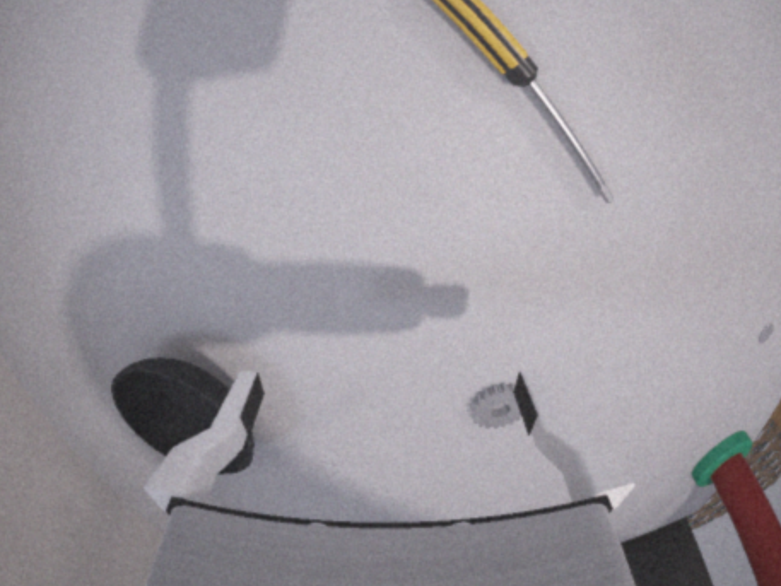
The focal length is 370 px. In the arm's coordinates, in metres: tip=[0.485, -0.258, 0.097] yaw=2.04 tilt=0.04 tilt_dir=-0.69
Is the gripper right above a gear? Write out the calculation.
Gear: pixel (489, 400)
Where the gripper would land: (392, 299)
Offset right in the picture ≈ 0.061 m
Offset up in the picture ≈ -0.069 m
Picture right, in the arm's axes = (cos(yaw), sin(yaw)) = (cos(2.04), sin(2.04)) = (-0.452, 0.892)
Picture up, in the arm's axes = (-sin(yaw), cos(yaw)) = (-0.892, -0.452)
Move = offset right × picture right + offset up × picture up = 0.061 × (-0.452, 0.892) + (-0.069) × (-0.892, -0.452) = (0.034, 0.086) m
Goal = tip + move = (0.485, -0.258) + (0.034, 0.086) = (0.519, -0.172) m
Distance to move = √(0.034² + 0.086²) = 0.092 m
Lined up (within 0.02 m)? 0.092 ≥ 0.02, so no
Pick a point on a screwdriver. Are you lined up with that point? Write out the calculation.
Screwdriver: pixel (501, 52)
Where the gripper would land: (392, 299)
Offset right in the picture ≈ 0.043 m
Offset up in the picture ≈ 0.120 m
Picture right, in the arm's axes = (cos(yaw), sin(yaw)) = (cos(2.04), sin(2.04)) = (-0.452, 0.892)
Picture up, in the arm's axes = (-sin(yaw), cos(yaw)) = (-0.892, -0.452)
Move = offset right × picture right + offset up × picture up = 0.043 × (-0.452, 0.892) + 0.120 × (-0.892, -0.452) = (-0.126, -0.016) m
Goal = tip + move = (0.485, -0.258) + (-0.126, -0.016) = (0.359, -0.274) m
Distance to move = √((-0.126)² + (-0.016)²) = 0.127 m
Lined up (within 0.02 m)? 0.127 ≥ 0.02, so no
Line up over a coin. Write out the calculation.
Coin: pixel (766, 334)
Where the gripper would land: (392, 299)
Offset right in the picture ≈ 0.327 m
Offset up in the picture ≈ -0.040 m
Picture right, in the arm's axes = (cos(yaw), sin(yaw)) = (cos(2.04), sin(2.04)) = (-0.452, 0.892)
Picture up, in the arm's axes = (-sin(yaw), cos(yaw)) = (-0.892, -0.452)
Move = offset right × picture right + offset up × picture up = 0.327 × (-0.452, 0.892) + (-0.040) × (-0.892, -0.452) = (-0.112, 0.310) m
Goal = tip + move = (0.485, -0.258) + (-0.112, 0.310) = (0.373, 0.052) m
Distance to move = √((-0.112)² + 0.310²) = 0.330 m
Already lined up (within 0.02 m)? 0.330 ≥ 0.02, so no
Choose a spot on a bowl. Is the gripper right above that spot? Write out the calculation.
Bowl: pixel (173, 405)
Where the gripper would land: (392, 299)
Offset right in the picture ≈ -0.166 m
Offset up in the picture ≈ -0.100 m
Picture right, in the arm's axes = (cos(yaw), sin(yaw)) = (cos(2.04), sin(2.04)) = (-0.452, 0.892)
Picture up, in the arm's axes = (-sin(yaw), cos(yaw)) = (-0.892, -0.452)
Move = offset right × picture right + offset up × picture up = -0.166 × (-0.452, 0.892) + (-0.100) × (-0.892, -0.452) = (0.164, -0.103) m
Goal = tip + move = (0.485, -0.258) + (0.164, -0.103) = (0.649, -0.361) m
Distance to move = √(0.164² + (-0.103)²) = 0.194 m
Lined up (within 0.02 m)? 0.194 ≥ 0.02, so no
